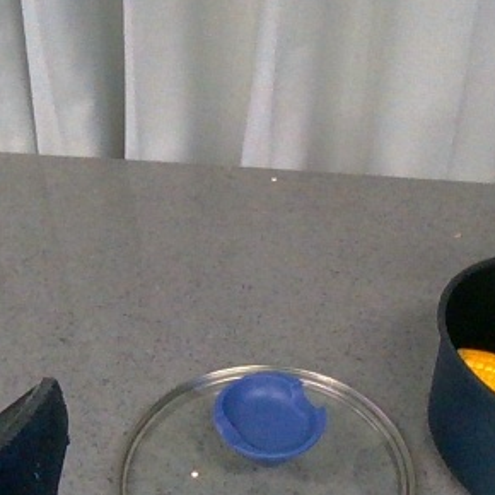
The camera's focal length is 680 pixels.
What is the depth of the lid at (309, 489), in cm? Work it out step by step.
Real size ~ 16.5 cm
Edges: (118, 489), (413, 489)
Apparent size = 413 - 118 = 295 px
Distance from the camera = focal length * real size / apparent size = 680 * 16.5 / 295 = 38.0 cm
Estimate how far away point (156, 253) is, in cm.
59.5
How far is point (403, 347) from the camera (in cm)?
49.3
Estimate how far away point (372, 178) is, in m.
0.735
